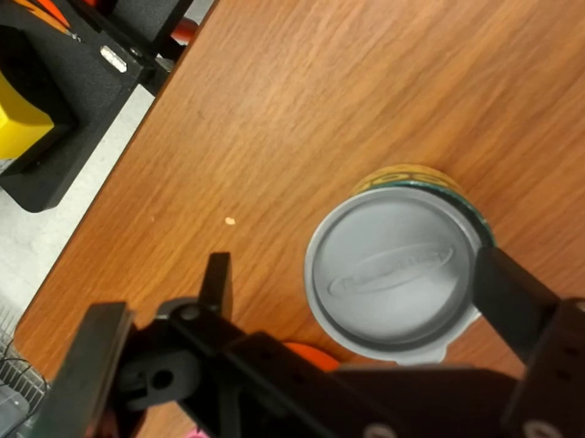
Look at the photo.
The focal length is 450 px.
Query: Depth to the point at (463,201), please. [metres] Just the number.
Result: 0.168
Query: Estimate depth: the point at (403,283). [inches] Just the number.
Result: 6.8
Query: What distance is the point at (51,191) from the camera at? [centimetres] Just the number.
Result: 33.3
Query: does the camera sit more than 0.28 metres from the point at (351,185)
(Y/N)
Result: N.
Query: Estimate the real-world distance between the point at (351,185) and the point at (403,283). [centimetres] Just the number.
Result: 6.7
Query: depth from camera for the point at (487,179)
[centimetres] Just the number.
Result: 20.9
